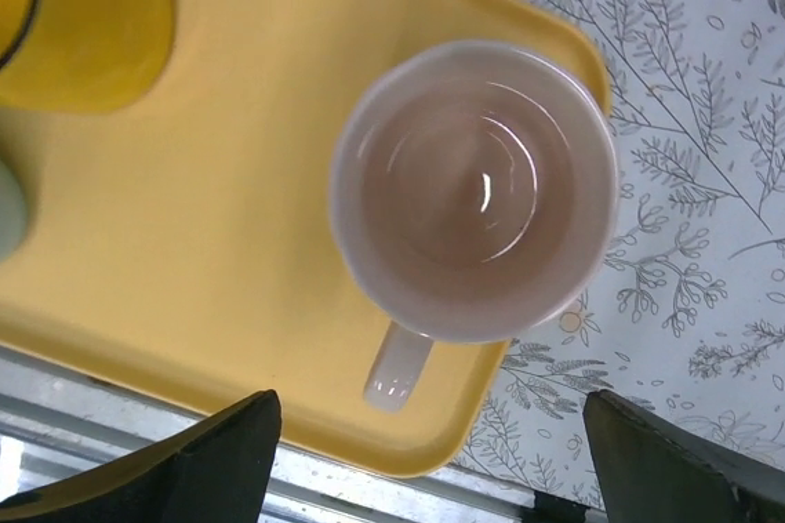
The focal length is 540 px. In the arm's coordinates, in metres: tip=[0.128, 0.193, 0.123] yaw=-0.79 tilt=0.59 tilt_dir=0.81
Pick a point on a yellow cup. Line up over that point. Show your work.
Yellow cup: at (69, 55)
Where the gripper would land: (439, 307)
Gap right in the picture ≈ -0.116 m
Gap up in the picture ≈ 0.098 m
Picture right, in the arm's axes = (cos(yaw), sin(yaw)) = (cos(-0.79), sin(-0.79)) = (0.704, -0.710)
Picture up, in the arm's axes = (-sin(yaw), cos(yaw)) = (0.710, 0.704)
Move = gap right × picture right + gap up × picture up = -0.116 × (0.704, -0.710) + 0.098 × (0.710, 0.704) = (-0.012, 0.151) m
Target = tip + move = (0.128, 0.193) + (-0.012, 0.151) = (0.116, 0.344) m
Length of the move = √((-0.012)² + 0.151²) = 0.151 m
Lined up to begin with (within 0.02 m)? 0.151 ≥ 0.02, so no
